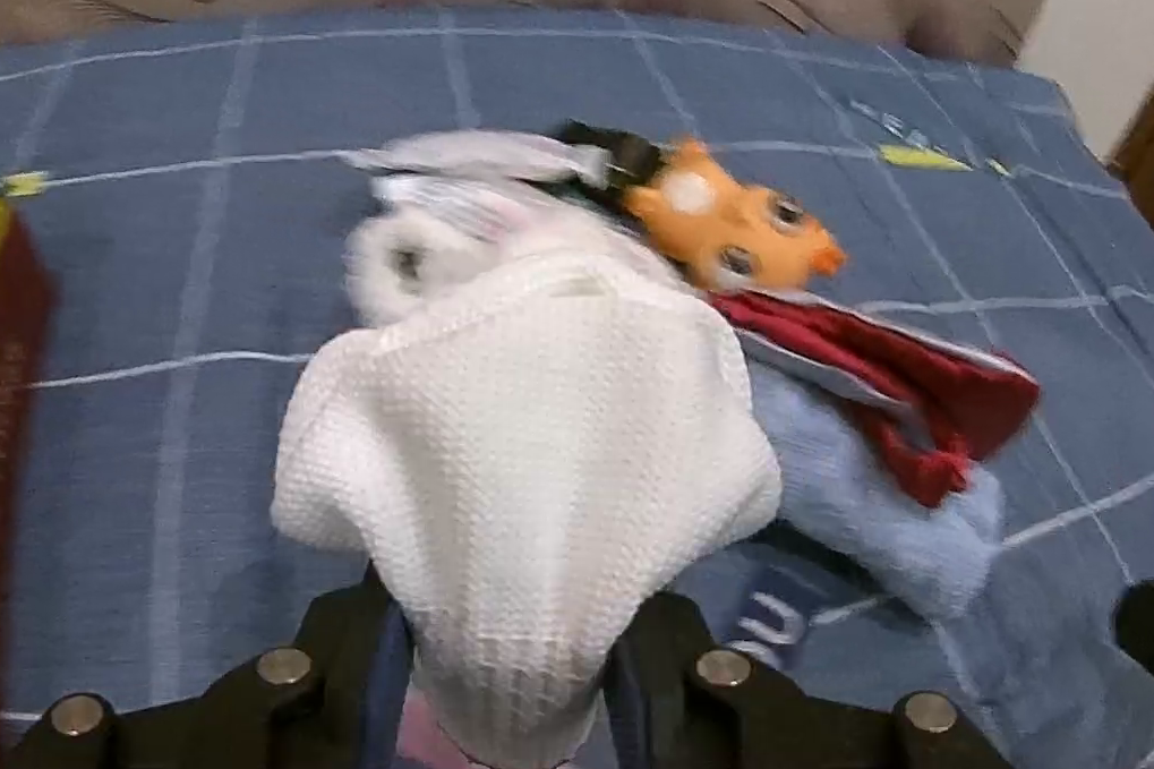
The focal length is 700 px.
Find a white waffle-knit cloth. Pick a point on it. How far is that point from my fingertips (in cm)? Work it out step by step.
Where the fingertips would meet: at (499, 528), depth ~ 13.1 cm
White waffle-knit cloth: at (547, 442), depth ~ 9.3 cm
Forward = object depth - fingertip depth = 9.3 - 13.1 = -3.8 cm
Right of the fingertips ~ 0.6 cm
Down from the fingertips ~ -2.2 cm
Total distance = sqrt(forward**2 + right**2 + down**2) = sqrt((-3.8)**2 + 0.6**2 + (-2.2)**2) = 4.4 cm
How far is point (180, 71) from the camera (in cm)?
35.3
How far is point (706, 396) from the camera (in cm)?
9.6
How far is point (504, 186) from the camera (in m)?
0.250
